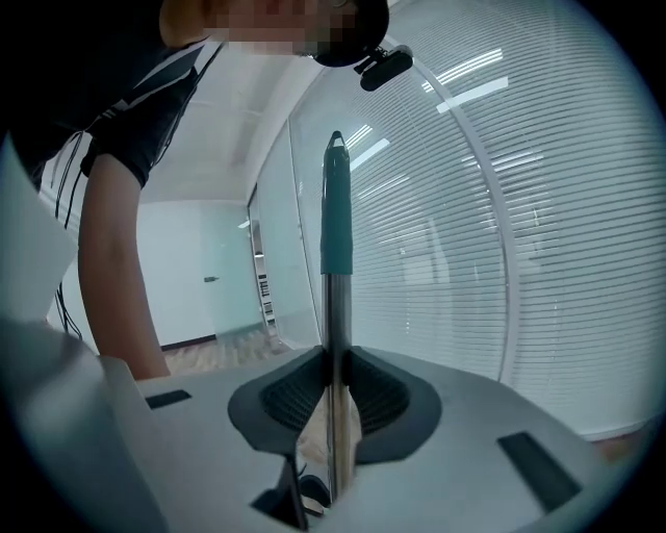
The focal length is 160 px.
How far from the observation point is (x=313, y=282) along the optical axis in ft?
3.287

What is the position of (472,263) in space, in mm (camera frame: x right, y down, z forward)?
(415, -11, 384)

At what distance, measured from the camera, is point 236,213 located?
2271mm

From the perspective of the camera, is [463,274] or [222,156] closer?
[463,274]

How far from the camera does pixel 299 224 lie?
103.5cm

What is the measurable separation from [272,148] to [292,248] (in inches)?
43.39

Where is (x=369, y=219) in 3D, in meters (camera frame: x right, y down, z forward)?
(0.145, -0.202, 0.633)

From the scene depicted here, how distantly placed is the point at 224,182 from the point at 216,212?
0.648 metres

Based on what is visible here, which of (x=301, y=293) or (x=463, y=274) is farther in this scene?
(x=301, y=293)

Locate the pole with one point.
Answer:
(335,313)

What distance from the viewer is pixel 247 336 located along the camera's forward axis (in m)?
1.985

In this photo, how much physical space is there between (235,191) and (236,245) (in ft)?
3.344

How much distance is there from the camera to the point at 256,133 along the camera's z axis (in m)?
1.646

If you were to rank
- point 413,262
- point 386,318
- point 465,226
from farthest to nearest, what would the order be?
point 386,318 > point 413,262 > point 465,226

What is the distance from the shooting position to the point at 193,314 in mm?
1812

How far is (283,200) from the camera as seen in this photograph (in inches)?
46.61

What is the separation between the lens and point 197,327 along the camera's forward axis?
1819mm

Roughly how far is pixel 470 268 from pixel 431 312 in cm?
20.6
